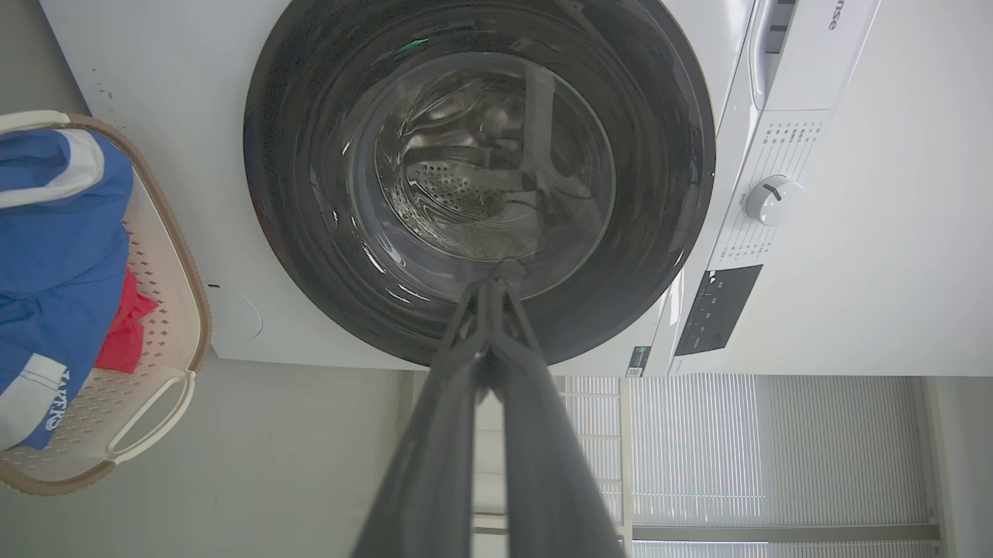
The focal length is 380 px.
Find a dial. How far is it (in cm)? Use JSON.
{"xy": [773, 202], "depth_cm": 42.7}
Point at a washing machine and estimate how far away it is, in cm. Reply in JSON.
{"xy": [405, 148], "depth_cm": 45.9}
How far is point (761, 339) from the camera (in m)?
0.564
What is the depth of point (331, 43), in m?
0.339
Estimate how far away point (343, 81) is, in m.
0.364
